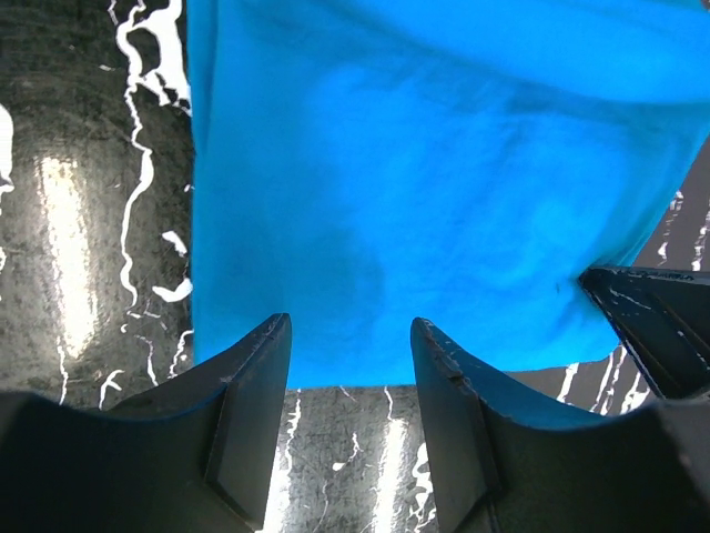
(1) Is the cloth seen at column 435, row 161 leftward or rightward of the gripper?
A: right
B: left
Solution: A
(2) In the approach direction, what's the distance between the fingertips and the cloth?
A: 3.6 inches
B: 1.3 inches
C: 1.8 inches
D: 2.6 inches
Solution: D
